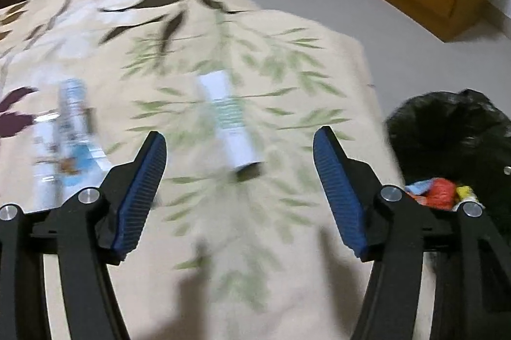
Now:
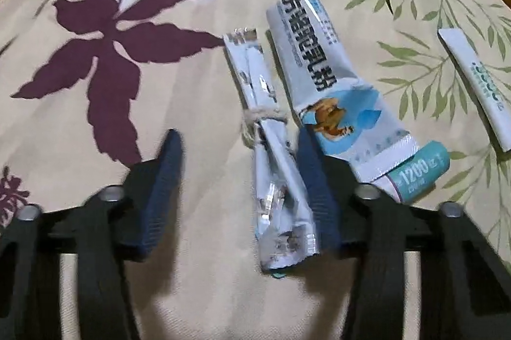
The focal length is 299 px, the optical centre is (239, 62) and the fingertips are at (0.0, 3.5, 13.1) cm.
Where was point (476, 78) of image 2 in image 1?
[215, 112]
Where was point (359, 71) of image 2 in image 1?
[112, 126]
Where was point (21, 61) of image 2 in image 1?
out of view
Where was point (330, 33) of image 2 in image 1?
[75, 109]
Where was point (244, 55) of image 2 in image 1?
[44, 126]
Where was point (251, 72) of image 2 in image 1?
[41, 138]
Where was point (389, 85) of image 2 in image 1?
[134, 133]
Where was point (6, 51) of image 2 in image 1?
out of view
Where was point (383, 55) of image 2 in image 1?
[135, 111]
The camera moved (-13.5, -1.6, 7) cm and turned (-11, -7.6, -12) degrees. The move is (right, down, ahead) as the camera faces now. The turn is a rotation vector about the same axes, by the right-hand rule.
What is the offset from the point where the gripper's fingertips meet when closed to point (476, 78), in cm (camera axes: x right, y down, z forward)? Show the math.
Same point in image 1: (215, 112)
Lens distortion: too large to triangulate
Depth ≈ 13.8 cm
Right of the camera ≈ 14.4 cm
Down from the camera ≈ 1.0 cm
From the fingertips = (right, down, depth) - fingertips = (14.4, 1.0, 13.8) - (0.0, 3.5, 13.1) = (14.4, -2.5, 0.7) cm
Between the fingers? no
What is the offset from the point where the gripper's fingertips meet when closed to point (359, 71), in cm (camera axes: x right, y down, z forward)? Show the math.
Same point in image 1: (112, 126)
Lens distortion: too large to triangulate
Depth ≈ 15.3 cm
Right of the camera ≈ 6.6 cm
Down from the camera ≈ 0.5 cm
From the fingertips = (right, down, depth) - fingertips = (6.6, 0.5, 15.3) - (0.0, 3.5, 13.1) = (6.6, -3.0, 2.2) cm
Between the fingers? no
